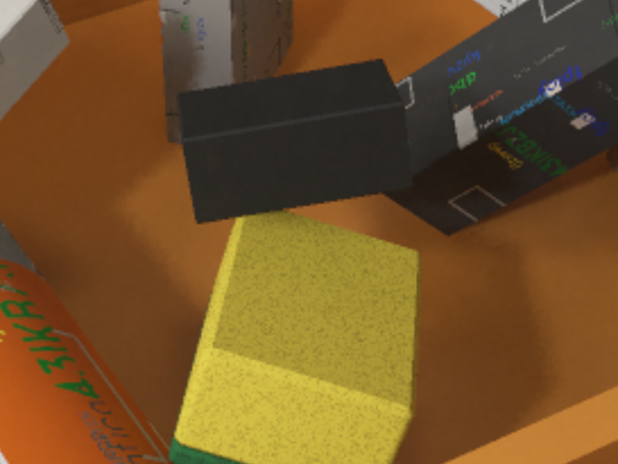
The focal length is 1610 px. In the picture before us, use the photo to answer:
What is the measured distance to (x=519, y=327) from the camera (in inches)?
21.45

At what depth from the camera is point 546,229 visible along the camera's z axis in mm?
585

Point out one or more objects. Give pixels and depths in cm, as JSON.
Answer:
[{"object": "sponge", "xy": [304, 363], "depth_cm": 40.1}]

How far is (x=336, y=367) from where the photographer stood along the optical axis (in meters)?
0.404

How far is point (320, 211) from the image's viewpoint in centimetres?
59.2

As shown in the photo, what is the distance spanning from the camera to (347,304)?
17.02 inches

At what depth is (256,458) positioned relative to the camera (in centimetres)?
40.7

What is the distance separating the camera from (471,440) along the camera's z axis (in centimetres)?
50.4

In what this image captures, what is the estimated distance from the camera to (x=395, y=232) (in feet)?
1.913
